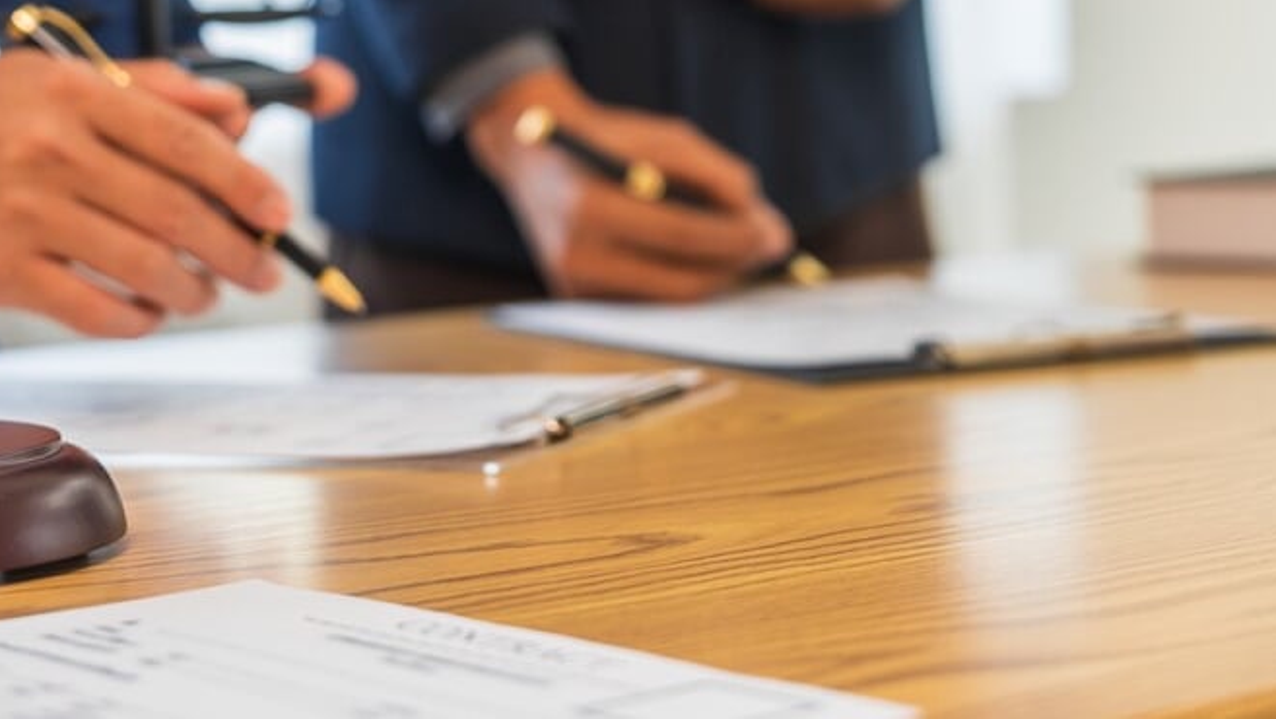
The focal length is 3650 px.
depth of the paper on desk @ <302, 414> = 1.08m.
